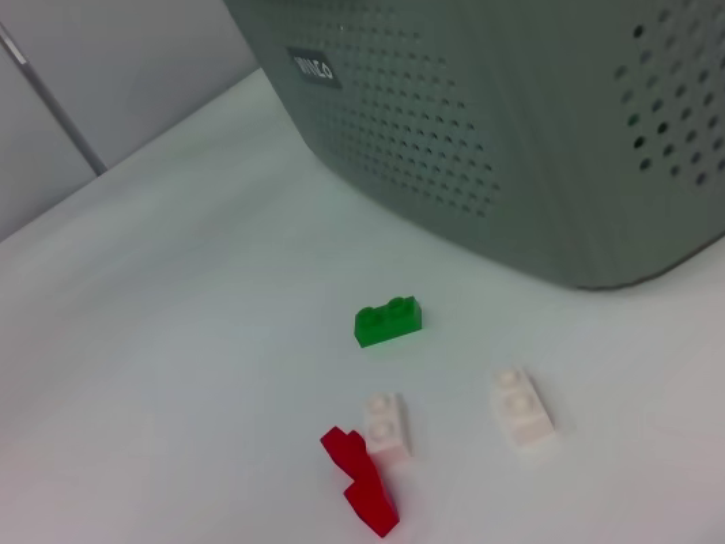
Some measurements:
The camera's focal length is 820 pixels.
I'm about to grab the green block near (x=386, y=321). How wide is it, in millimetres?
Approximately 17 millimetres
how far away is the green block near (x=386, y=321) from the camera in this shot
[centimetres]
Approximately 39.3 centimetres
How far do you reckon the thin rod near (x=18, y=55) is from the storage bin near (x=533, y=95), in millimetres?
Approximately 593 millimetres
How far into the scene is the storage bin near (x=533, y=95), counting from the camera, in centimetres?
Approximately 29.3 centimetres
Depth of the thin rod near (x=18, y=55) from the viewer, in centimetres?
Approximately 75.6 centimetres
